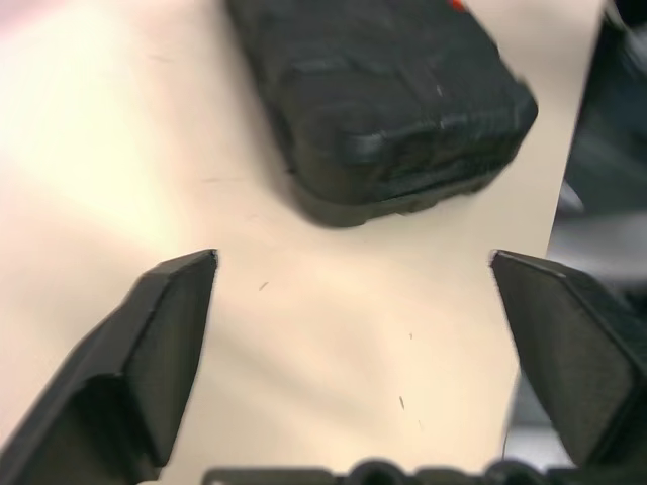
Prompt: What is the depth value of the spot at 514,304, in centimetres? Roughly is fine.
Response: 9 centimetres

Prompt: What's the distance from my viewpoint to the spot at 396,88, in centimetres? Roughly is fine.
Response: 18 centimetres

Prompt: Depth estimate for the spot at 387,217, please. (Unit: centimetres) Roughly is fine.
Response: 20 centimetres

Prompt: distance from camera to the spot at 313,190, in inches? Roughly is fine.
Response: 7 inches

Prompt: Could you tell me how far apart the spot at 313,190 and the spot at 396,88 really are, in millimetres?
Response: 58 millimetres

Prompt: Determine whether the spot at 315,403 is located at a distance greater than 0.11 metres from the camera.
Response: yes

